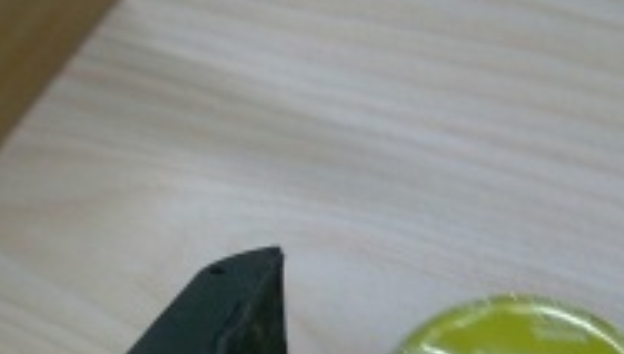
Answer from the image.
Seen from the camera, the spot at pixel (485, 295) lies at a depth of 6.4 in.
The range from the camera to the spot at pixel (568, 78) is 7.7 in.
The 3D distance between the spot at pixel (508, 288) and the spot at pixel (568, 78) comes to 2.7 in.
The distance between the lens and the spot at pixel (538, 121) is 7.4 in.
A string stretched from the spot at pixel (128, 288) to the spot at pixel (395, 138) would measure 3.0 in.
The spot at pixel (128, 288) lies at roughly 7.3 in from the camera.
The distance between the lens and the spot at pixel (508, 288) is 6.4 in.
